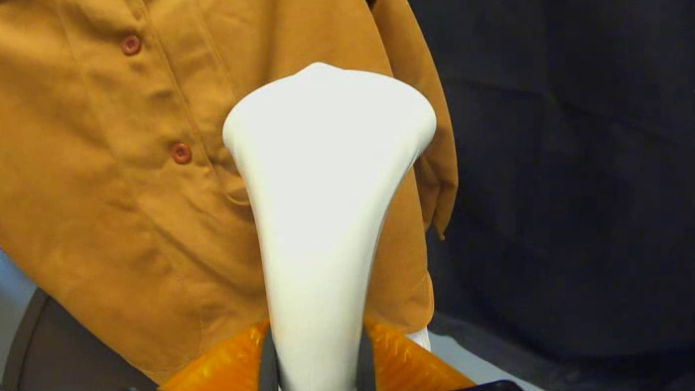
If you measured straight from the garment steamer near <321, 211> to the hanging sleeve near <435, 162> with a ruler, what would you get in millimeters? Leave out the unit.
283
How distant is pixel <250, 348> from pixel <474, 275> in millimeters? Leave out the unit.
933
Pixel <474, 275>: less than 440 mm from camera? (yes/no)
no
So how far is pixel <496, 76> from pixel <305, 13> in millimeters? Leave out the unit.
465
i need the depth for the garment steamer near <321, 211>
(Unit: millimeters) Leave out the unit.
120
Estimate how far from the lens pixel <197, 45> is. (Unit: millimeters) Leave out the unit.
188
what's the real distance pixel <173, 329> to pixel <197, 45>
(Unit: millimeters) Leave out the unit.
290
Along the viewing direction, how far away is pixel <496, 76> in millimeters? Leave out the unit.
533
